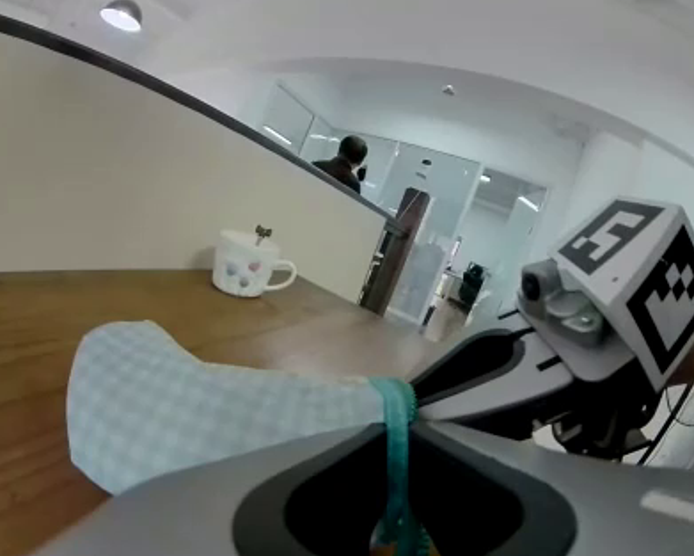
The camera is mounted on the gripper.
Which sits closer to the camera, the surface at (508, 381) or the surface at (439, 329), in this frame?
the surface at (508, 381)

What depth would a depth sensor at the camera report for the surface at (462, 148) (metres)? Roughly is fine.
3.2 metres

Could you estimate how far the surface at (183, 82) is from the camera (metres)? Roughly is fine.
3.0 metres

